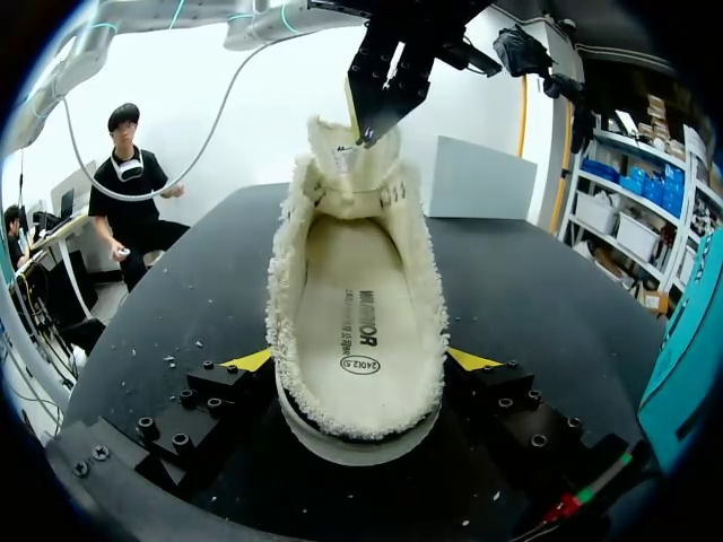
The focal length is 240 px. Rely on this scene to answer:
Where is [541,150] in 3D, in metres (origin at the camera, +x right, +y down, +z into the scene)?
(1.506, -0.985, 1.401)

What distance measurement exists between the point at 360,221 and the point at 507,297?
152 millimetres

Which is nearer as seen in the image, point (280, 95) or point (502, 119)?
point (280, 95)

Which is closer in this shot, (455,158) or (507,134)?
(455,158)

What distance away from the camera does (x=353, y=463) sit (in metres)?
0.07

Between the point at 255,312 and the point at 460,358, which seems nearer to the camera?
the point at 460,358

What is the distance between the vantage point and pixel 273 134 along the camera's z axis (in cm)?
118.7

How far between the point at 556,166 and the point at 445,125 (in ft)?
3.77

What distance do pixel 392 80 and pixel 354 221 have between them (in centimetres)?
9.6

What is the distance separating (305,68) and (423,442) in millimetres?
1575

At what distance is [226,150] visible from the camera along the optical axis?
1163mm

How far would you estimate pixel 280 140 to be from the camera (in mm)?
1213

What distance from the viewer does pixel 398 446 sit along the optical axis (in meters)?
0.07

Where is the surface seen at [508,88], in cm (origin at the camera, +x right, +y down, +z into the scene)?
(107.6, -131.9, 112.5)

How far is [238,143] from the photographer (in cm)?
116.2

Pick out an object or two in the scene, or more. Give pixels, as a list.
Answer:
- insole (355, 299)

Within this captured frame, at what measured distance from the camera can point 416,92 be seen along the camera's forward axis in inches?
4.10

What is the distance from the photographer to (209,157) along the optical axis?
1.16m
